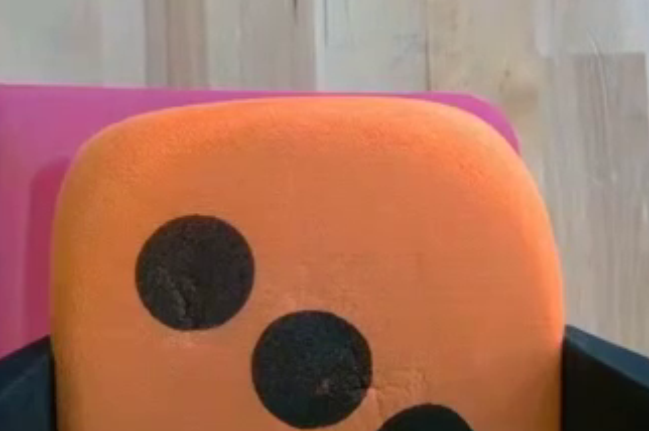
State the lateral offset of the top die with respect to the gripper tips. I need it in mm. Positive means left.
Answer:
4
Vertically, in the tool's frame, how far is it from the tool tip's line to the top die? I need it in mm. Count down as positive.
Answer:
-9
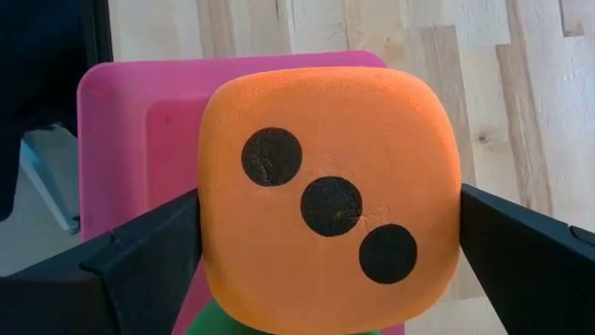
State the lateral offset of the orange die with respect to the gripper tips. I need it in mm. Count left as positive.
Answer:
5
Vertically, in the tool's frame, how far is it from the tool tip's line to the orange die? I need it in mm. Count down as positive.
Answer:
-11
